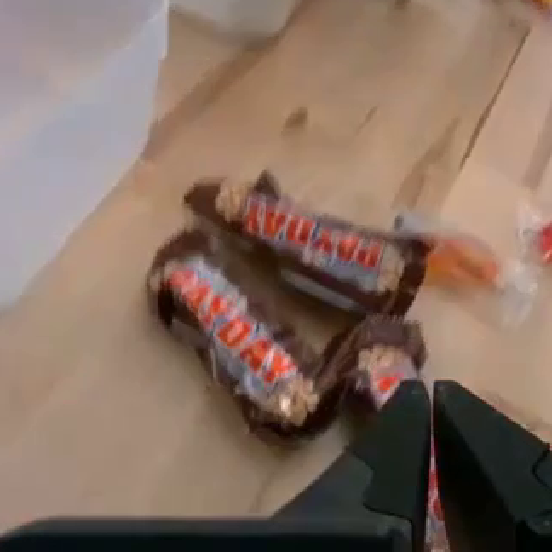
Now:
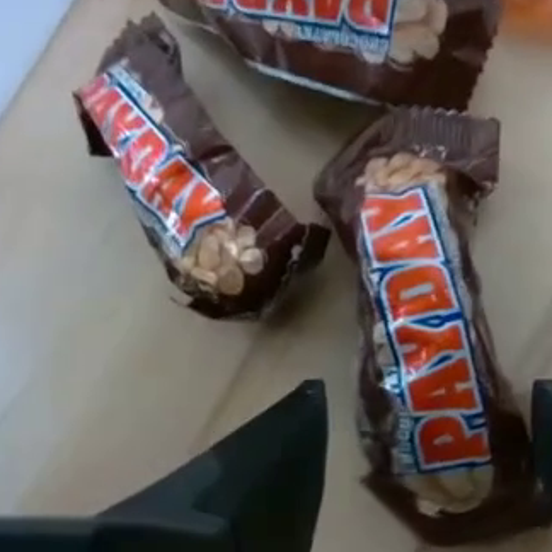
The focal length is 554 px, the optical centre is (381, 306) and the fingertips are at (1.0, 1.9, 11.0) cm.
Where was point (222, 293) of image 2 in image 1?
[292, 424]
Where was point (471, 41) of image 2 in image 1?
[411, 283]
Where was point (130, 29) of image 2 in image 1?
[190, 235]
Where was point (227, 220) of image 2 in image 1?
[299, 376]
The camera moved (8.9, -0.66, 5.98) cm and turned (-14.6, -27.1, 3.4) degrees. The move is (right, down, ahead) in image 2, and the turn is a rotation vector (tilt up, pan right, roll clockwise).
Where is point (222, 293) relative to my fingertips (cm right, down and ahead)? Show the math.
Same point in image 1: (292, 424)
Lens distortion: small
Corrected for the turn = (292, 424) rotated by (14.6, 27.1, -3.4) degrees = (564, 277)
Shift in x = 564 − 222 = 342 px
Pixels from centre = 564 − 381 = 183 px
Depth = (focal length × move right − pixels from centre × move ahead) / shift = (554 × 8.9 − 183 × 5.98) / 342 = (4930.6 − 1094.34) / 342 = 3836.26 / 342 = 11.2 cm
Right of the camera = (x − centre x) × depth / focal length = (222 − 381) × 11.2 / 554 = -3.2 cm
Down from the camera = (y − centre y) × depth / focal length = (293 − 306) × 11.2 / 554 = -0.3 cm
From the fingertips = (right, down, depth) − fingertips = (-3.2, -0.3, 11.2) − (1.0, 1.9, 11.0) = (-4.2, -2.2, 0.2) cm
Would closing now pinch that exact spot? no
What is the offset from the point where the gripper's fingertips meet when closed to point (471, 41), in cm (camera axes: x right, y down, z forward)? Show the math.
Same point in image 1: (411, 283)
Lens distortion: small
Corrected for the turn = (411, 283) rotated by (14.6, 27.1, -3.4) degrees = (708, 107)
Shift in x = 708 − 471 = 237 px
Pixels from centre = 708 − 381 = 327 px
Depth = (focal length × move right − pixels from centre × move ahead) / shift = (554 × 8.9 − 327 × 5.98) / 237 = (4930.6 − 1955.46) / 237 = 2975.14 / 237 = 12.6 cm
Right of the camera = (x − centre x) × depth / focal length = (471 − 381) × 12.6 / 554 = 2.0 cm
Down from the camera = (y − centre y) × depth / focal length = (41 − 306) × 12.6 / 554 = -6.0 cm
From the fingertips = (right, down, depth) − fingertips = (2.0, -6.0, 12.6) − (1.0, 1.9, 11.0) = (1.0, -7.9, 1.6) cm
Would closing now pinch that exact spot? no
